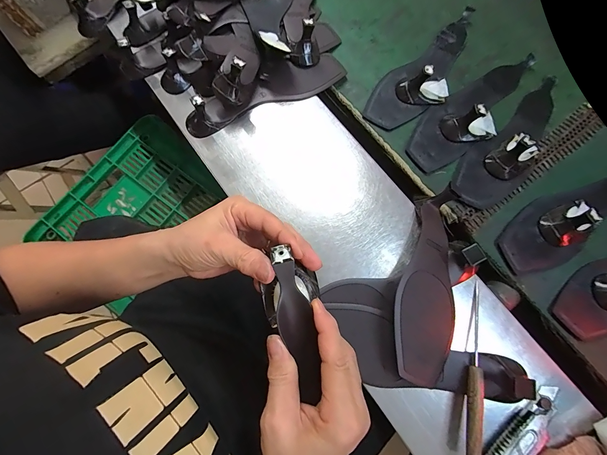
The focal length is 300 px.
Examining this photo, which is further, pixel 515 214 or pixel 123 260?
pixel 515 214

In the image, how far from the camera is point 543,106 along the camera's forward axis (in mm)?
468

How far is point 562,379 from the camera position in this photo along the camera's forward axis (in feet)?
1.152

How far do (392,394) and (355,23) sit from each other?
568 millimetres

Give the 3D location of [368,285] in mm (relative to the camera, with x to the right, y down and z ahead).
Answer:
(83, 73, 380)

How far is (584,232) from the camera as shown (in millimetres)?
406

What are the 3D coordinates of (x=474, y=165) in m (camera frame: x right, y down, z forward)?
(0.250, -0.091, 0.439)

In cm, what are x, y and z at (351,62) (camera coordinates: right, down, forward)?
(7.9, -27.2, 49.5)

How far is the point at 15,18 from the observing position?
62.9 cm

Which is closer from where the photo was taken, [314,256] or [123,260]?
[314,256]

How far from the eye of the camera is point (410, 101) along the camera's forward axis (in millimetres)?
466

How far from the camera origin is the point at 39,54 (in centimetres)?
65.7

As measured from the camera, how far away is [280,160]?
42.9cm

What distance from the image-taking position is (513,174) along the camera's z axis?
1.409 feet

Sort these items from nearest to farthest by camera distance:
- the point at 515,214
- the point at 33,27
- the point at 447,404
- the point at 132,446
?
1. the point at 132,446
2. the point at 447,404
3. the point at 515,214
4. the point at 33,27

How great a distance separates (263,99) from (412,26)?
292 millimetres

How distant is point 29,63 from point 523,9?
0.986m

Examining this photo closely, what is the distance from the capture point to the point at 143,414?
0.645 feet

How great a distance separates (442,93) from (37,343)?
54.8cm

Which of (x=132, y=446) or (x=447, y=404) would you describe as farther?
(x=447, y=404)

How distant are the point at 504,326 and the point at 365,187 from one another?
245mm

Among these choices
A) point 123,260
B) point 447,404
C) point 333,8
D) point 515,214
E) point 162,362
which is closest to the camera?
point 162,362

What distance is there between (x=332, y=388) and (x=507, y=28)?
0.634 m
